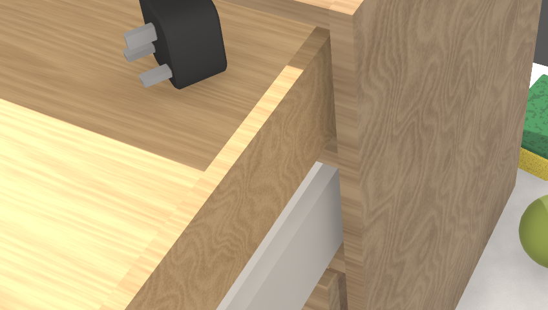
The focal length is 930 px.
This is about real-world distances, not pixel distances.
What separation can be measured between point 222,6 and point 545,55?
1480mm

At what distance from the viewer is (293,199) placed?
1.681ft

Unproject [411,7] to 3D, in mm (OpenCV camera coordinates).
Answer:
(63, -67, 421)

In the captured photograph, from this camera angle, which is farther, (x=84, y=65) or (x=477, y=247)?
(x=477, y=247)

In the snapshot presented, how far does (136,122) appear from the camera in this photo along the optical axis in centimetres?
44.6

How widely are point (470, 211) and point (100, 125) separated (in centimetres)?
33.9

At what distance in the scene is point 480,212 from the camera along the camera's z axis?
28.73 inches

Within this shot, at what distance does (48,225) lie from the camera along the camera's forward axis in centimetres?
40.6

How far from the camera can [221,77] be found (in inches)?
18.20

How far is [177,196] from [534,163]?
0.509 m

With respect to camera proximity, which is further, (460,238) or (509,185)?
(509,185)

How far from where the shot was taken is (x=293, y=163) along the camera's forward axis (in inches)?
15.66

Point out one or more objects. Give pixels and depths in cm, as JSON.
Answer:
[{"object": "plug", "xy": [178, 41], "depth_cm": 43.2}]

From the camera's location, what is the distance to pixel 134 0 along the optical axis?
20.18 inches

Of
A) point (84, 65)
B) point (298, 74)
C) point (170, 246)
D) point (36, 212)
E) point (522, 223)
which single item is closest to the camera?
point (170, 246)

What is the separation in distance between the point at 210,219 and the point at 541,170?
56.1cm

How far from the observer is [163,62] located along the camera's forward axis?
45.7cm

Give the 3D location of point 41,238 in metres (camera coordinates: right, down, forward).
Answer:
(-0.101, 0.036, 0.402)
